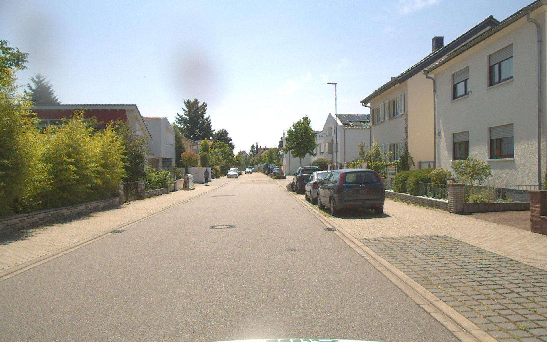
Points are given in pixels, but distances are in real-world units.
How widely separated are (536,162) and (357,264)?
10.7m

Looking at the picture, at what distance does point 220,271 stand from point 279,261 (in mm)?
1258

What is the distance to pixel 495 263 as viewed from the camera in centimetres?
753

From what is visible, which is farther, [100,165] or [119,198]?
[119,198]

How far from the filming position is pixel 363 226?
12.8m

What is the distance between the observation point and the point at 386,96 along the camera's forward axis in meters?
33.3

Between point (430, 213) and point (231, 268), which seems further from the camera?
point (430, 213)

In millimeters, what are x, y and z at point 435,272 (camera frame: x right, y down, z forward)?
(2395, 1514, 6980)

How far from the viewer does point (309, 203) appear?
22409mm

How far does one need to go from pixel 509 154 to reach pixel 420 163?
10.7 m

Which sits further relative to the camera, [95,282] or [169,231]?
[169,231]

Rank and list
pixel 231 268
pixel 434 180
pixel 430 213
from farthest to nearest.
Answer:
pixel 434 180 → pixel 430 213 → pixel 231 268

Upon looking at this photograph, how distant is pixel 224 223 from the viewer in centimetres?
1377

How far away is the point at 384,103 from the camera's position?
34.1 m

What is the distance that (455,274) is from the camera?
6.83 m

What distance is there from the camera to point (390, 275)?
7023 mm

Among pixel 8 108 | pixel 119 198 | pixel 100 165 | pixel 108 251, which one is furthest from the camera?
pixel 119 198

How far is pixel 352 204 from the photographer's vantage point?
574 inches

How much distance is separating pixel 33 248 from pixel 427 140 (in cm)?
2420

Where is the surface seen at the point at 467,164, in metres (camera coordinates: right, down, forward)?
(7.29, -0.13, 17.68)

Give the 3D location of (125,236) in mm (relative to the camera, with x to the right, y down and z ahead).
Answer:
(-3847, 1625, 11579)

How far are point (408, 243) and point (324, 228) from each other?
3.40 meters

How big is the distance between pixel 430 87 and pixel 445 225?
1812 centimetres
